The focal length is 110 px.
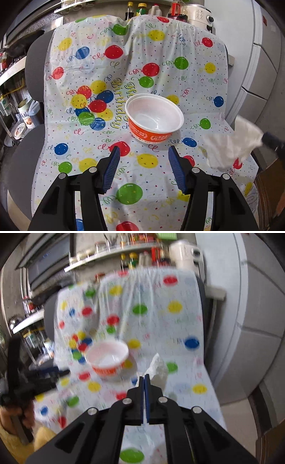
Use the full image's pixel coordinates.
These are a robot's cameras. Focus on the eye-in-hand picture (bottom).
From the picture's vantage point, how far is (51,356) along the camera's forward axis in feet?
3.379

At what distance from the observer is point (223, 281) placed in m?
0.331

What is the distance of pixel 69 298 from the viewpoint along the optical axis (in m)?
0.374

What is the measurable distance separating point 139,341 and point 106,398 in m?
0.227

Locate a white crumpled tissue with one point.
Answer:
(157, 368)

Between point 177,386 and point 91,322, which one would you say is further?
point 91,322

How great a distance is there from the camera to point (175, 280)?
31.1 cm

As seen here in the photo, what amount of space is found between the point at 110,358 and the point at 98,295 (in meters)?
0.247

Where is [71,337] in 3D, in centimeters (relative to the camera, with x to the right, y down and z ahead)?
(-32.7, -7.1, 42.4)

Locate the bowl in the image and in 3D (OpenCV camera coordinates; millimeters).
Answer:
[107,358], at (-129, 20, 397)

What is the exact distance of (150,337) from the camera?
1.267ft

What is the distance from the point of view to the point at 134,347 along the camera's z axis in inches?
15.90

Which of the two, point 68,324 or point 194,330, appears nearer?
point 194,330

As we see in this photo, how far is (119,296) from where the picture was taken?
35.3cm

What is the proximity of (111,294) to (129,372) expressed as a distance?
11.56 inches

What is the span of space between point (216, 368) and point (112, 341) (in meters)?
0.545

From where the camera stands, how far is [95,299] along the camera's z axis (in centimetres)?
35.8

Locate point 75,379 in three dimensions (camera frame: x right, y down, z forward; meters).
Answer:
(-0.242, 0.095, 0.337)
